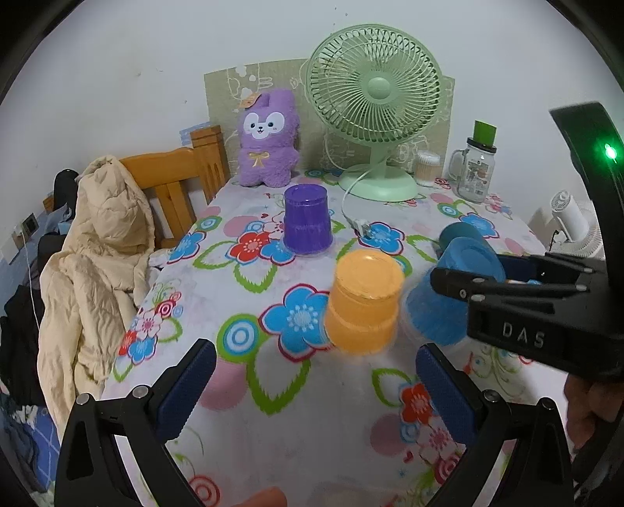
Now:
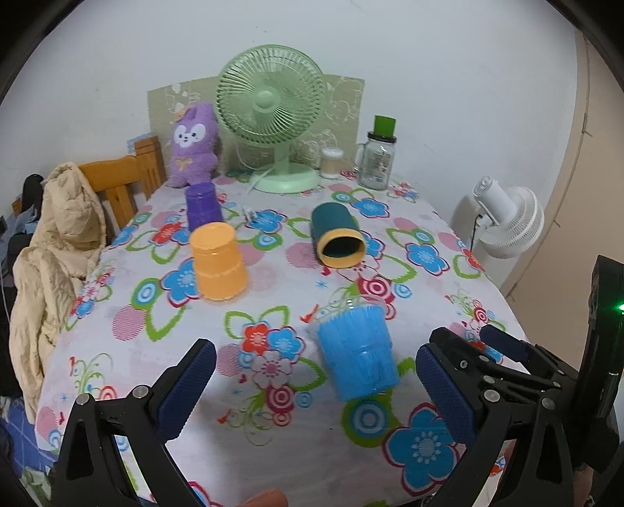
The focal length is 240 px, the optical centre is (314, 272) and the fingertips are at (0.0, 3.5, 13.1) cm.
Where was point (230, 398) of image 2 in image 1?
[396, 482]
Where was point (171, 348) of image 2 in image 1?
[301, 427]
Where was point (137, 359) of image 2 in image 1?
[246, 440]
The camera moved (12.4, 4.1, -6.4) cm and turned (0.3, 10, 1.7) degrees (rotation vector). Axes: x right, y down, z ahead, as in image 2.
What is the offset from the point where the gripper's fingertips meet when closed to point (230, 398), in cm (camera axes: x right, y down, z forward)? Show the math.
In image 1: (396, 482)
Lens distortion: too large to triangulate
Depth ≈ 19.5 cm
Right of the camera ≈ -7.9 cm
Down from the camera ≈ 11.9 cm
From the fingertips = (right, down, depth) − fingertips = (-7.9, 11.9, 19.5) − (0.0, 3.5, 13.1) = (-7.9, 8.4, 6.4) cm
Between the fingers? no
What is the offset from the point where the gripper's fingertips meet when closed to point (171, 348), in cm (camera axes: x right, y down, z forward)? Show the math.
In image 1: (301, 427)
Lens distortion: too large to triangulate
Depth ≈ 22.4 cm
Right of the camera ≈ -15.9 cm
Down from the camera ≈ 8.5 cm
From the fingertips = (right, down, depth) − fingertips = (-15.9, 8.5, 22.4) − (0.0, 3.5, 13.1) = (-15.9, 5.0, 9.3) cm
Between the fingers? no
